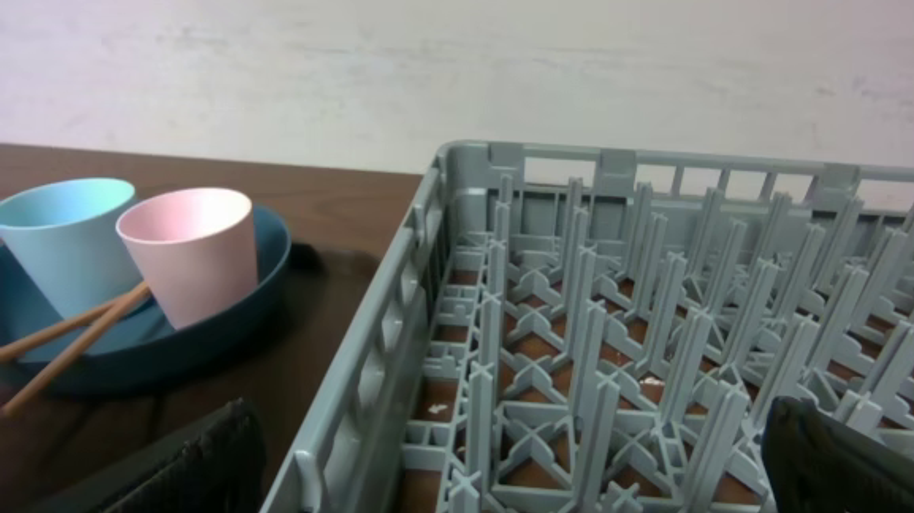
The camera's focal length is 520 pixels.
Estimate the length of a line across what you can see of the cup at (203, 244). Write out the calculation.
Actual span ≈ 7.2 cm
Opposite edges: (143, 275), (252, 220)
Span in the image = √((252 - 143)² + (275 - 220)²) = 122 px
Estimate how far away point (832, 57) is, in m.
0.516
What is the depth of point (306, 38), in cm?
56.0
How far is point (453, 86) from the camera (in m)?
0.570
